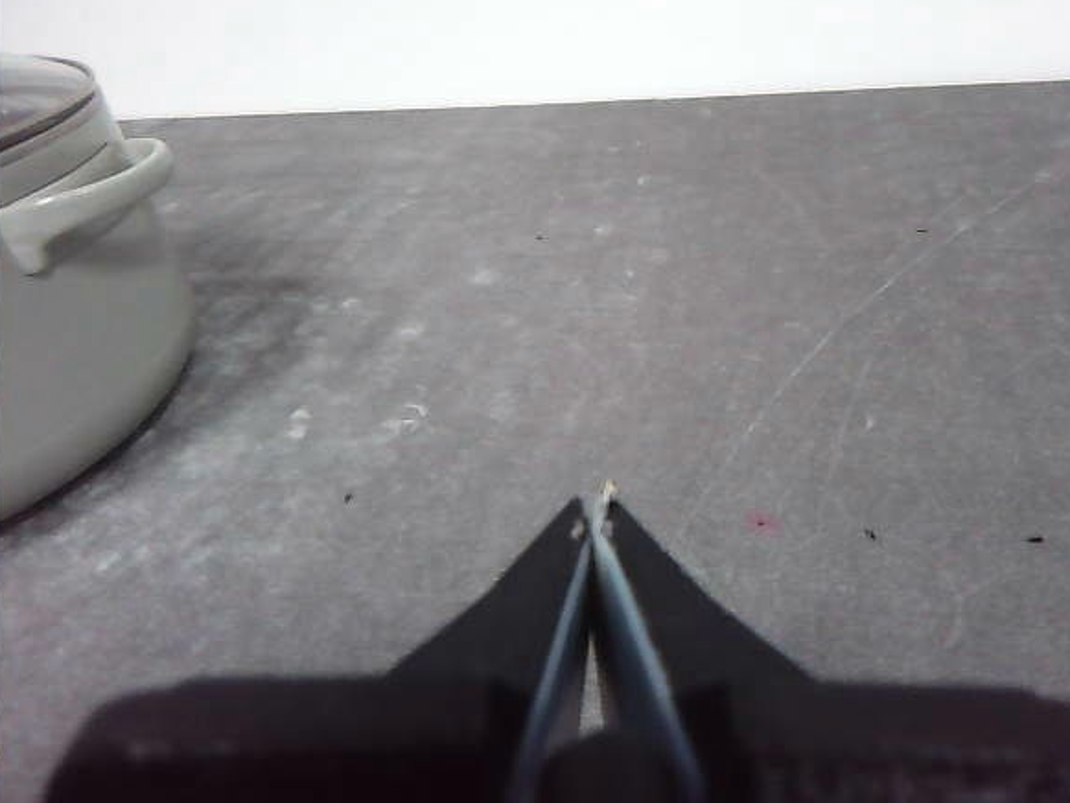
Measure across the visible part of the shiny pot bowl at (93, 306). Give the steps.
Real size: about 16.6 cm
Opposite edges: (91, 76), (91, 463)
Apparent size = 463 - 76 = 387 px
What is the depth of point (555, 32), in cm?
73.3
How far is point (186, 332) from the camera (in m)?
0.384
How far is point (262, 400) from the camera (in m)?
0.388
